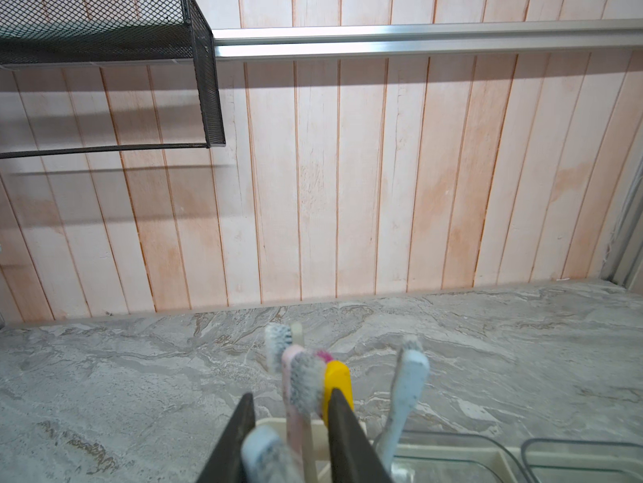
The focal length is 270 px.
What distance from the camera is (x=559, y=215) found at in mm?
540

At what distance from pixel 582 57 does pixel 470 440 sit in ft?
1.757

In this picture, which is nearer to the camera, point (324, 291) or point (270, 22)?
point (270, 22)

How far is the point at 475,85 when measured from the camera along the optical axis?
44.6cm

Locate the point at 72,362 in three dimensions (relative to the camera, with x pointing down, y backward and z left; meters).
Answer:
(0.155, -0.328, 0.340)

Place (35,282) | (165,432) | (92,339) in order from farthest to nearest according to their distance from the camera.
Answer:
(35,282), (92,339), (165,432)

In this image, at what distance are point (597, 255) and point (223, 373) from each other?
706mm

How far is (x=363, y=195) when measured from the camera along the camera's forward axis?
0.464 m

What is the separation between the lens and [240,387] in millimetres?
310

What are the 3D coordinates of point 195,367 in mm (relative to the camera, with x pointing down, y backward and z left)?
(154, -333, 165)

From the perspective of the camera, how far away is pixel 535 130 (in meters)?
0.483

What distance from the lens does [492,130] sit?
1.543 ft

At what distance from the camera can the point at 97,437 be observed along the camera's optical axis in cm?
24.8

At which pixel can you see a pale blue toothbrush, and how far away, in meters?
(266,454), 0.063 meters

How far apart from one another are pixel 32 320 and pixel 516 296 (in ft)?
2.815

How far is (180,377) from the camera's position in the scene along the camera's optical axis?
318 mm

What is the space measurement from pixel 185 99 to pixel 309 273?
32.4cm

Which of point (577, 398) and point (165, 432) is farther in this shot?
point (577, 398)
